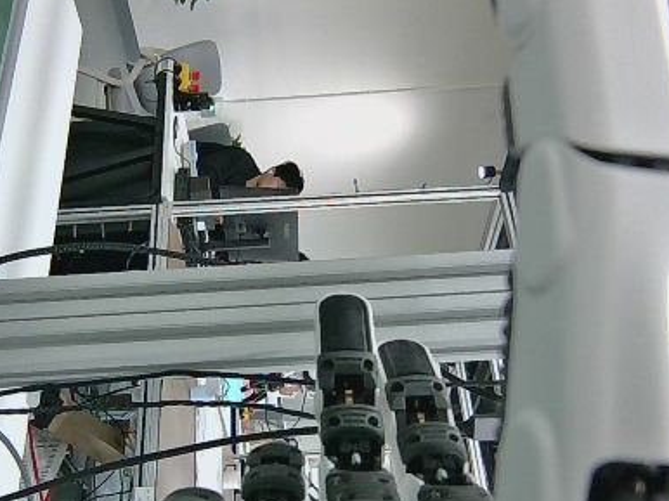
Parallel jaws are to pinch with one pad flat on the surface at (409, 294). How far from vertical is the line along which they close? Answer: 86°.
